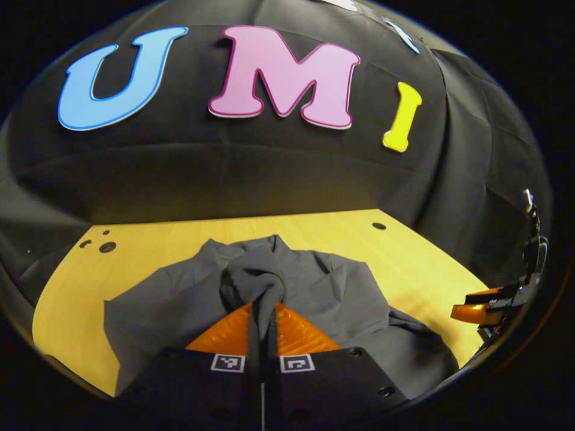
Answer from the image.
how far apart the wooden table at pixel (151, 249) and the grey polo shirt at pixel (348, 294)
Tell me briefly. Somewhere around 43.4 cm.
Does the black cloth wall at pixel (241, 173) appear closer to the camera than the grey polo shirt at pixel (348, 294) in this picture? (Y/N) N.
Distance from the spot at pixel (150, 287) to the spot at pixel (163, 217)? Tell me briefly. Roughly 28.1 cm in a straight line.
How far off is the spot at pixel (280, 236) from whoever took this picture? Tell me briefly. Depth: 48.6 cm.
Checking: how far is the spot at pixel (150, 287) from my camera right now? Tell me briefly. Maybe 23.9 cm.
